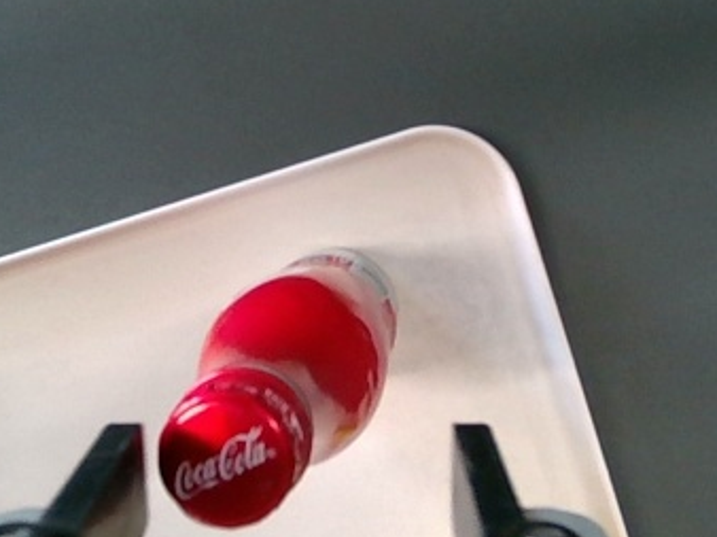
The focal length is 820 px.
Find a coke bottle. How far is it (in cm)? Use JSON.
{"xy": [217, 444], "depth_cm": 15.2}
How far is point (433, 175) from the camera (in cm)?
32.9
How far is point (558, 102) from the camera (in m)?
0.33
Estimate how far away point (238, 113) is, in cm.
33.7
